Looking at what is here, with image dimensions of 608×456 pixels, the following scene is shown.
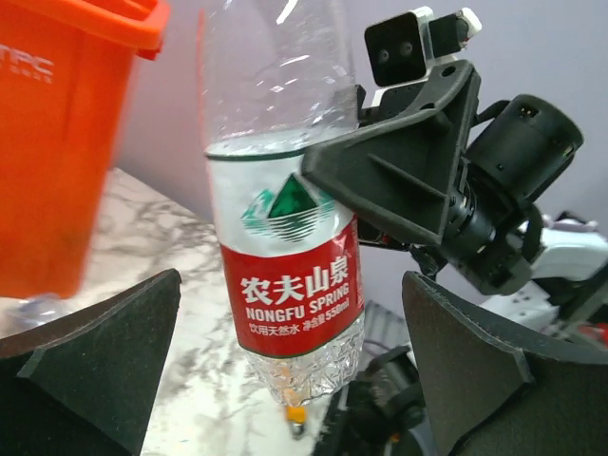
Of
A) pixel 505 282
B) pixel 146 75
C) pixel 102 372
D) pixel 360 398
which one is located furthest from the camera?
pixel 146 75

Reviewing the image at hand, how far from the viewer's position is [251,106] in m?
0.141

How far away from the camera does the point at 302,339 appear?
0.543 feet

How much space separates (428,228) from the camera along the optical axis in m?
0.177

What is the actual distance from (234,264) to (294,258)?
0.027 meters

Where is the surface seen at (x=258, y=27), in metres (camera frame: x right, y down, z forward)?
(-0.018, -0.076, 0.136)

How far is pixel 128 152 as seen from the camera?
0.854 meters

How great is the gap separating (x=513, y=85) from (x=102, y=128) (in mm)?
615

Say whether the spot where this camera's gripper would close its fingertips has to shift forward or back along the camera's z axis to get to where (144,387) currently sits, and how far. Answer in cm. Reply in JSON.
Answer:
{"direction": "back", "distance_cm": 3.2}

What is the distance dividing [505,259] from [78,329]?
28.3cm

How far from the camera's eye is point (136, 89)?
0.790m

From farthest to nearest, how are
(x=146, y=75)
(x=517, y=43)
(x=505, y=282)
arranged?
(x=146, y=75)
(x=517, y=43)
(x=505, y=282)

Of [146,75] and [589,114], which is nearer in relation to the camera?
[589,114]

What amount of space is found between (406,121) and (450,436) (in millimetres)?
123

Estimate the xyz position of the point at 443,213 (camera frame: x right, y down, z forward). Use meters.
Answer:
(0.065, -0.009, 0.177)

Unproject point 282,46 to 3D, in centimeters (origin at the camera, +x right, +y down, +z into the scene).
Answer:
(-0.9, -6.9, 13.7)

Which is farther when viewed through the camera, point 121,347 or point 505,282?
point 505,282

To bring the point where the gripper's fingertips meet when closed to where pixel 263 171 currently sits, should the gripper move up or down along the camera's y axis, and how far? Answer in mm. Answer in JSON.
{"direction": "up", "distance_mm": 42}

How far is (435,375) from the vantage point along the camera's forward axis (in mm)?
111

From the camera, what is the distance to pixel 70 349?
0.080m

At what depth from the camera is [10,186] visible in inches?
15.42

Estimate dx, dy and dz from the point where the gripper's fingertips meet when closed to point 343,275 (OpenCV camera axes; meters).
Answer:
(0.023, 0.000, 0.017)

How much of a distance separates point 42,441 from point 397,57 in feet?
0.855

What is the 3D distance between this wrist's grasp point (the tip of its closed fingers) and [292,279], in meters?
0.005

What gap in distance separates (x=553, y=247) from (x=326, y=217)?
0.317 metres

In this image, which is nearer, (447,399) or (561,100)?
(447,399)

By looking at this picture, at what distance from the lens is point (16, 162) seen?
378 millimetres
